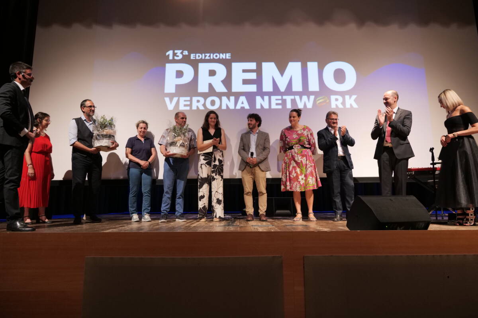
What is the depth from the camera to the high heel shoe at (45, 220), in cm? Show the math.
Edges: (36, 220), (52, 221)
Real size across the line of sight ≈ 21.9 cm
Size in pixels = √((52 - 36)² + (221 - 220)²) = 16 px
Focal length ≈ 320 px
Depth = focal length × real size / size in pixels = 320 × 21.9 / 16 = 438.0 cm
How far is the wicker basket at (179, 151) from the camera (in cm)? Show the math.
Edges: (167, 150), (188, 152)
Real size across the line of sight ≈ 31.1 cm
Size in pixels = √((188 - 167)² + (152 - 150)²) = 21 px
Depth = focal length × real size / size in pixels = 320 × 31.1 / 21 = 473.9 cm
